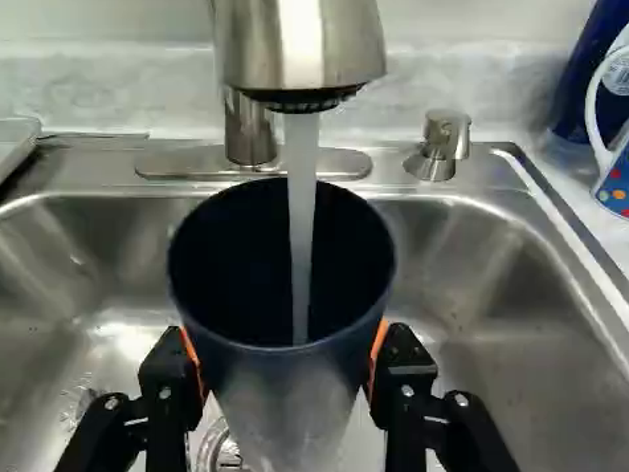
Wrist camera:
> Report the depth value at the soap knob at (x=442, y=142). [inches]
It's 12.9 in away.
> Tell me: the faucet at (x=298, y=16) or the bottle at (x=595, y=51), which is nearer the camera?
Going with the faucet.
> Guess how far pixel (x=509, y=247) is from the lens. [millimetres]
Somewhere near 315 mm.
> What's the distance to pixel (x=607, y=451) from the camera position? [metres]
Close to 0.215 m.
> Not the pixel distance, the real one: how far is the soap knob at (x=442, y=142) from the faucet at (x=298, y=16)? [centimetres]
Looks like 27.6 cm.
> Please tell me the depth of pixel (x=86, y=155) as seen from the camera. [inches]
That's 13.6 in.
